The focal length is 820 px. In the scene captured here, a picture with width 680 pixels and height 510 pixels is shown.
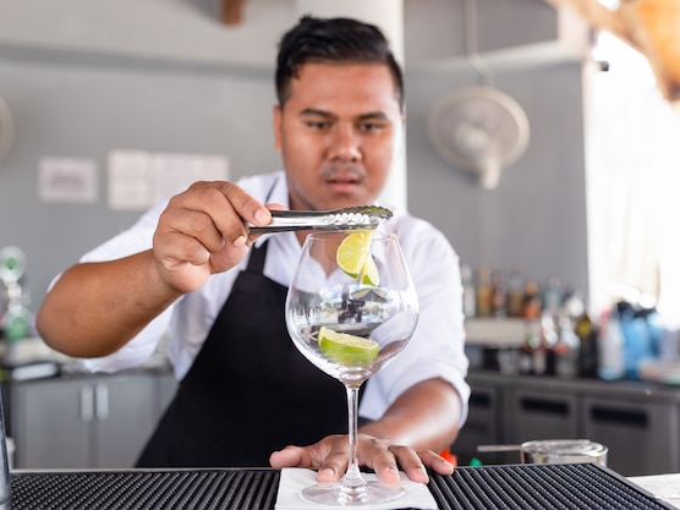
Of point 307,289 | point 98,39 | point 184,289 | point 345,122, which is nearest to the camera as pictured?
point 307,289

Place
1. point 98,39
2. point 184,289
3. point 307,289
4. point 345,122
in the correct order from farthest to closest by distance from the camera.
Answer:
point 98,39, point 345,122, point 184,289, point 307,289

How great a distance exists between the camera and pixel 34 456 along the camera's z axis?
3909 mm

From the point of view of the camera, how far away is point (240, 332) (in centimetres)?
160

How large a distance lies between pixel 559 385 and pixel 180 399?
245 centimetres

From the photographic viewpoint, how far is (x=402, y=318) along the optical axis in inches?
32.5

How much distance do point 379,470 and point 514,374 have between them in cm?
318

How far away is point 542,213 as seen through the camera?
512 centimetres

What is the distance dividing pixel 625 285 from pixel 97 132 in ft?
11.2

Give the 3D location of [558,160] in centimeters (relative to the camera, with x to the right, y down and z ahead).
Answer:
(135, -58, 507)

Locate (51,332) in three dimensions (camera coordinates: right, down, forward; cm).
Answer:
(-50, 13, 141)

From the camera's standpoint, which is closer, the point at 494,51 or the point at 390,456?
the point at 390,456

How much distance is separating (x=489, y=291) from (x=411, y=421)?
3814 mm

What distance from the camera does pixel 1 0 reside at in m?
4.30

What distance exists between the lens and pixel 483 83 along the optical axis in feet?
17.3

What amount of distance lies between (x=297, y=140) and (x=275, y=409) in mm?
510

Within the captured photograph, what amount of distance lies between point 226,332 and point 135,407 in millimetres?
2797

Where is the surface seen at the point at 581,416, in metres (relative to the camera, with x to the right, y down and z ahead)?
(1.07, 0.71, 3.60)

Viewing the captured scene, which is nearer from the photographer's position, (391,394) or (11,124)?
(391,394)

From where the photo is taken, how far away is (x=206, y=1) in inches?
188

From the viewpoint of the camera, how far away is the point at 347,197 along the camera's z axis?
1.52 meters

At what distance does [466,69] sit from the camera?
5.27 metres

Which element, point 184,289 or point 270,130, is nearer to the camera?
point 184,289
